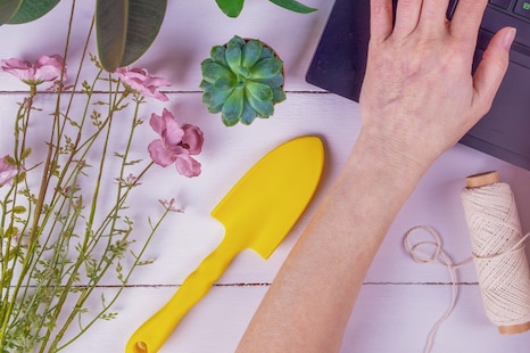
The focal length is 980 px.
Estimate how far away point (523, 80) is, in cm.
78.5
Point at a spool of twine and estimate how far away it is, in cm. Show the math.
Pixel: (499, 253)
Edges: (482, 173), (516, 333)
Apparent size = √((516 − 482)² + (333 − 173)²) = 164 px
Real size ≈ 13.2 cm
Distance from the camera = focal length × real size ÷ apparent size = 980 × 13.2 ÷ 164 = 78.9 cm
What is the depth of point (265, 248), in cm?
82.0
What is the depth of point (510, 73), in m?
0.79
